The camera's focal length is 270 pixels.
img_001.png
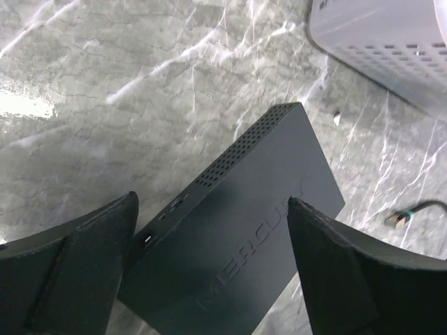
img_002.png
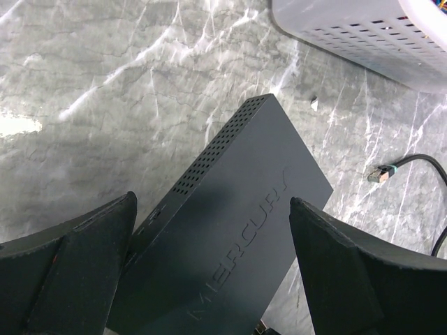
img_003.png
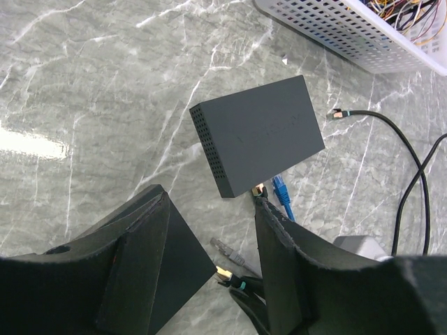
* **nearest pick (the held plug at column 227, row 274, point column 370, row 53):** held plug at column 227, row 274
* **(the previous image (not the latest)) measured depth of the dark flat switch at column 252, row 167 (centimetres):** 17.1
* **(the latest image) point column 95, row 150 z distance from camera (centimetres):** 23.1
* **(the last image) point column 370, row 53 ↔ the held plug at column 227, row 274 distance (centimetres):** 36.6
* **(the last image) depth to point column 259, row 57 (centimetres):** 34.1
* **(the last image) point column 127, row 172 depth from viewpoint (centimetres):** 24.4
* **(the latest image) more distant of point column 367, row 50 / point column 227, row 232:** point column 367, row 50
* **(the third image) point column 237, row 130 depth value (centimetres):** 28.1
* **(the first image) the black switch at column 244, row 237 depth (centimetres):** 16.6
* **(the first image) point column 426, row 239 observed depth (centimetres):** 39.1
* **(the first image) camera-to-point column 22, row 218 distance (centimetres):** 12.6
